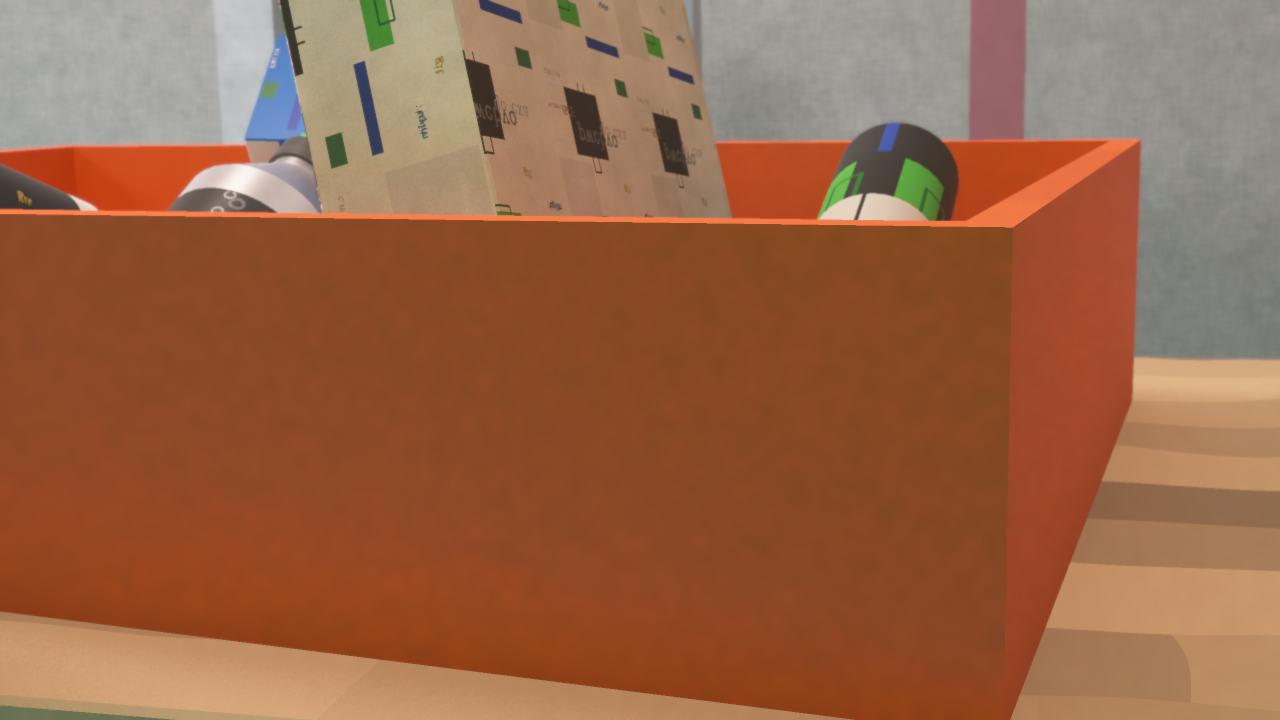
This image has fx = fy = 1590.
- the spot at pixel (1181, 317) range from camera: 374.1 centimeters.
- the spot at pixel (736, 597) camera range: 39.1 centimeters.
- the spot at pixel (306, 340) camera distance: 42.3 centimeters.
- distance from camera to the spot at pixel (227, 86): 267.3 centimeters.
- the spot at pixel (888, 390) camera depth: 36.8 centimeters.
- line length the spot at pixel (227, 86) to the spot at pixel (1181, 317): 226.5 centimeters.
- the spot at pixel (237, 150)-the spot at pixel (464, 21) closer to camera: The spot at pixel (464, 21).
